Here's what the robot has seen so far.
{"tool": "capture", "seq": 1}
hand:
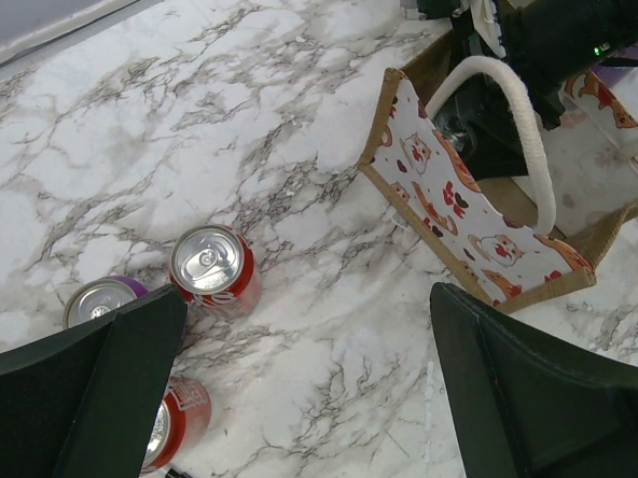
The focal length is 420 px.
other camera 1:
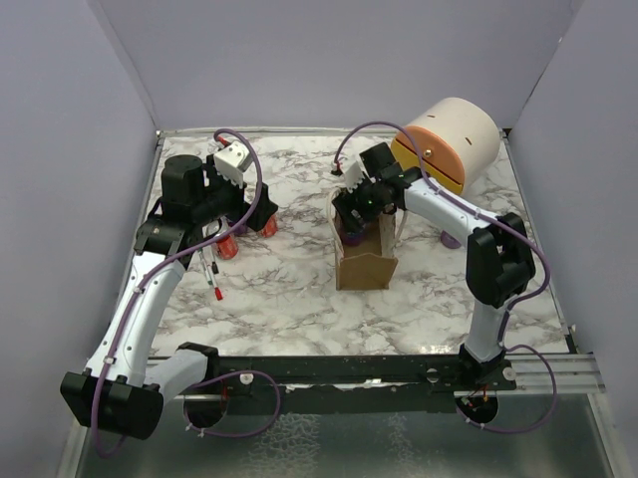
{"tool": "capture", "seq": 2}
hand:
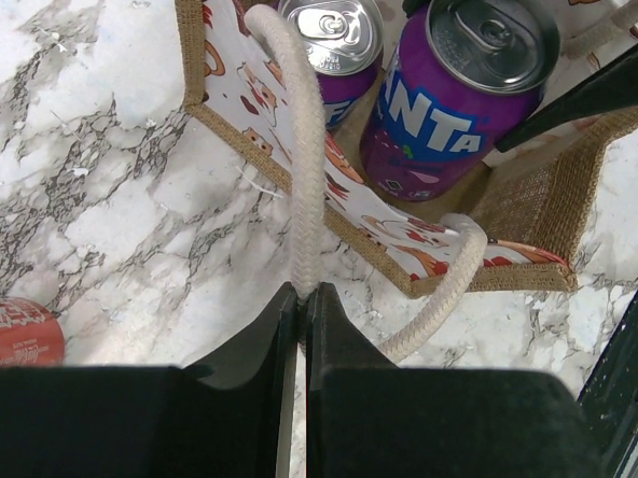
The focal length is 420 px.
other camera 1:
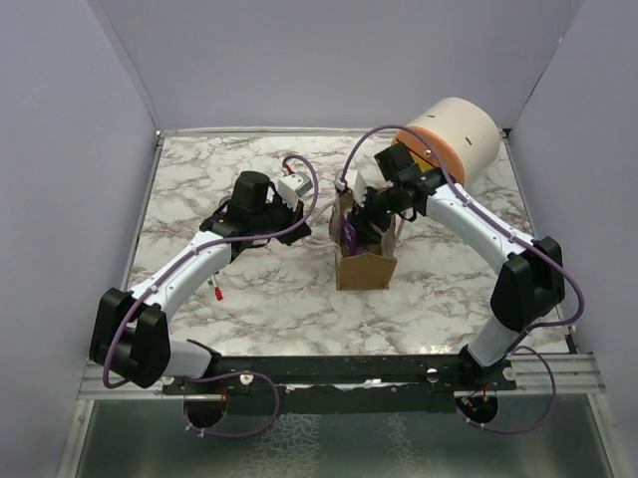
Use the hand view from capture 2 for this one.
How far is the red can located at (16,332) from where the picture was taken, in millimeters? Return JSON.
{"estimate_mm": 203}

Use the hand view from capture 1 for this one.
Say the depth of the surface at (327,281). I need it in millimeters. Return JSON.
{"estimate_mm": 428}

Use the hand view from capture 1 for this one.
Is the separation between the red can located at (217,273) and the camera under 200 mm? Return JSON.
{"estimate": false}

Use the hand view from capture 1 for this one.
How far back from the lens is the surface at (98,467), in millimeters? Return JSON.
{"estimate_mm": 95}

